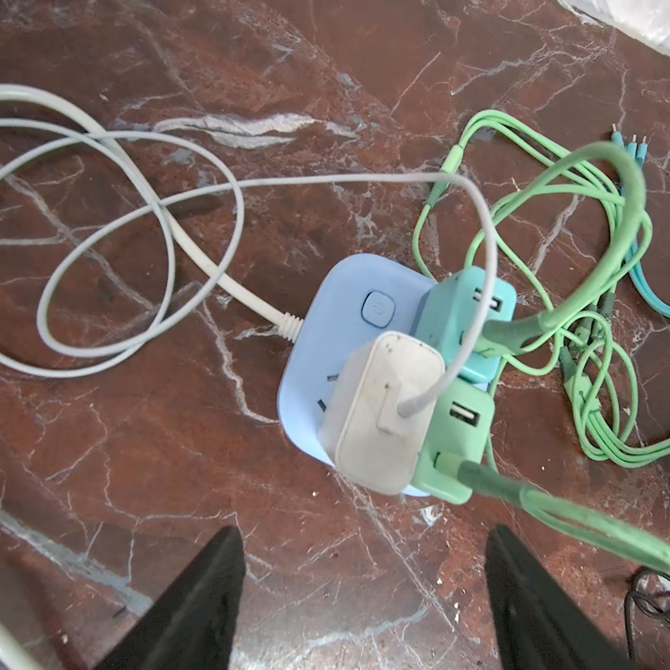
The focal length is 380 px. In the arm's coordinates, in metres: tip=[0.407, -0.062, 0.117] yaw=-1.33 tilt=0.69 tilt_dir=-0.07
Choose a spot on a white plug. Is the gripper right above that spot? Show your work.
White plug: at (373, 440)
Going straight down, the gripper lands at: (310, 477)
Gap right in the picture ≈ 0.009 m
Gap up in the picture ≈ 0.024 m
Picture right, in the arm's axes = (cos(yaw), sin(yaw)) = (cos(-1.33), sin(-1.33)) = (0.238, -0.971)
Picture up, in the arm's axes = (-sin(yaw), cos(yaw)) = (0.971, 0.238)
Move = gap right * picture right + gap up * picture up = 0.009 * (0.238, -0.971) + 0.024 * (0.971, 0.238) = (0.025, -0.003) m
Goal = tip + move = (0.407, -0.062) + (0.025, -0.003) = (0.432, -0.065) m
Distance to move = sqrt(0.025^2 + (-0.003)^2) = 0.025 m
Lined up (within 0.02 m)? 0.025 >= 0.02, so no
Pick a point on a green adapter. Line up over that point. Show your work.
Green adapter: at (458, 431)
Going straight down, the gripper lands at: (310, 477)
Gap right in the picture ≈ 0.044 m
Gap up in the picture ≈ 0.025 m
Picture right, in the arm's axes = (cos(yaw), sin(yaw)) = (cos(-1.33), sin(-1.33)) = (0.238, -0.971)
Picture up, in the arm's axes = (-sin(yaw), cos(yaw)) = (0.971, 0.238)
Move = gap right * picture right + gap up * picture up = 0.044 * (0.238, -0.971) + 0.025 * (0.971, 0.238) = (0.035, -0.037) m
Goal = tip + move = (0.407, -0.062) + (0.035, -0.037) = (0.442, -0.099) m
Distance to move = sqrt(0.035^2 + (-0.037)^2) = 0.051 m
Lined up before the move (within 0.02 m)? 0.051 >= 0.02, so no
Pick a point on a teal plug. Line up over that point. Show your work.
Teal plug: at (451, 301)
Going straight down, the gripper lands at: (310, 477)
Gap right in the picture ≈ 0.047 m
Gap up in the picture ≈ 0.072 m
Picture right, in the arm's axes = (cos(yaw), sin(yaw)) = (cos(-1.33), sin(-1.33)) = (0.238, -0.971)
Picture up, in the arm's axes = (-sin(yaw), cos(yaw)) = (0.971, 0.238)
Move = gap right * picture right + gap up * picture up = 0.047 * (0.238, -0.971) + 0.072 * (0.971, 0.238) = (0.081, -0.029) m
Goal = tip + move = (0.407, -0.062) + (0.081, -0.029) = (0.488, -0.091) m
Distance to move = sqrt(0.081^2 + (-0.029)^2) = 0.086 m
Lined up before the move (within 0.02 m)? 0.086 >= 0.02, so no
